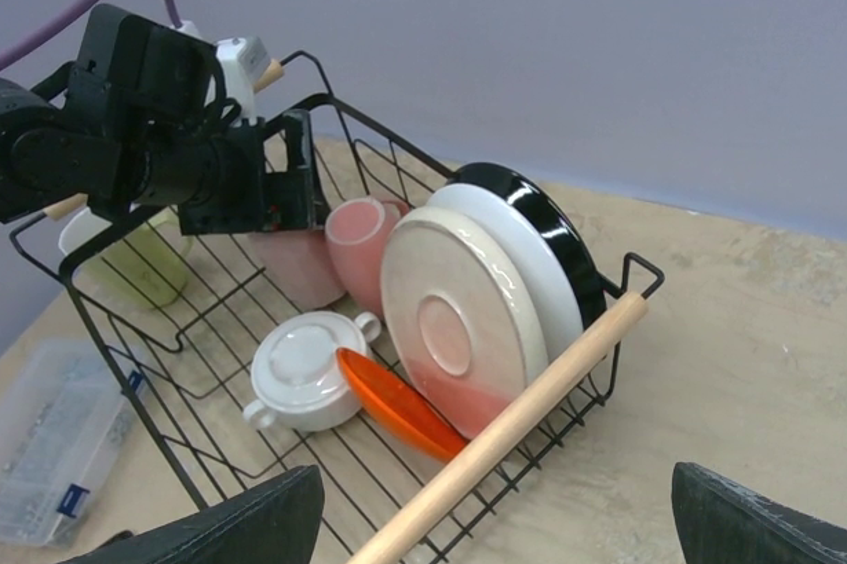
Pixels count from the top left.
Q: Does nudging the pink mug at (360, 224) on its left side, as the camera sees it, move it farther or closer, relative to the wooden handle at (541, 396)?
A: closer
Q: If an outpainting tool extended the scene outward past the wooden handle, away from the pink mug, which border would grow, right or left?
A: right
